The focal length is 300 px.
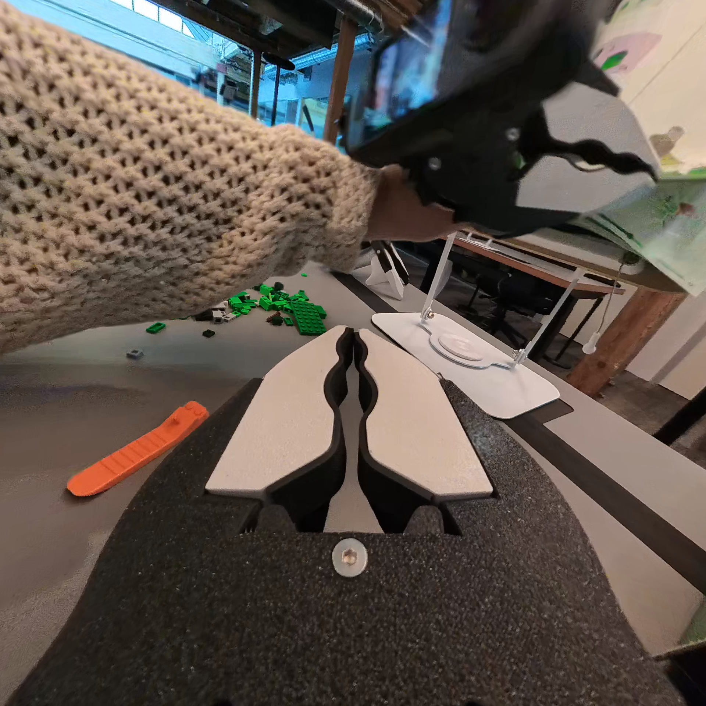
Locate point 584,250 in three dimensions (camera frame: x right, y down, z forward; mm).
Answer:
(212, -94, 271)

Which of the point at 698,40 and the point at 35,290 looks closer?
the point at 35,290

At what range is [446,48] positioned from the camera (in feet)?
0.32

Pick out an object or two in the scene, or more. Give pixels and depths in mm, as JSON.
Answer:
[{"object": "booklet", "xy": [657, 214], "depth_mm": 213}, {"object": "grey table", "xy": [95, 401], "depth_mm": 193}, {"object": "knitted sleeve", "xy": [153, 183], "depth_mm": 147}, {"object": "green plate", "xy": [307, 315], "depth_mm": 364}, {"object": "orange brick separator", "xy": [134, 454], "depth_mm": 164}]

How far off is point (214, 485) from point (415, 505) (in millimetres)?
44

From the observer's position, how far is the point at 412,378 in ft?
0.32

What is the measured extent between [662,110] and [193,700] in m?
0.40

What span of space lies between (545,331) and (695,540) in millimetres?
1763

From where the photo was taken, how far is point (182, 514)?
2.32 inches

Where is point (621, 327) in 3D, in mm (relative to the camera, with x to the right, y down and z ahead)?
(1688, -159, 1864)

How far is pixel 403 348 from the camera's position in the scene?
1.212 feet

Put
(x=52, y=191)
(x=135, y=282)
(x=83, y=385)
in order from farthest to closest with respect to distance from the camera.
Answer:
(x=83, y=385), (x=135, y=282), (x=52, y=191)

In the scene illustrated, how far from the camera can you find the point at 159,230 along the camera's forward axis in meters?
0.16

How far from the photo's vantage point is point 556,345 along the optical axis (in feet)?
9.73

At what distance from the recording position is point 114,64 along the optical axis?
0.14 metres

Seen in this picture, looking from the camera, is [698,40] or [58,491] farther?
[698,40]

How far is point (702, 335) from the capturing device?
2476 millimetres

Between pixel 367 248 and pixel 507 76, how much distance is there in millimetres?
479
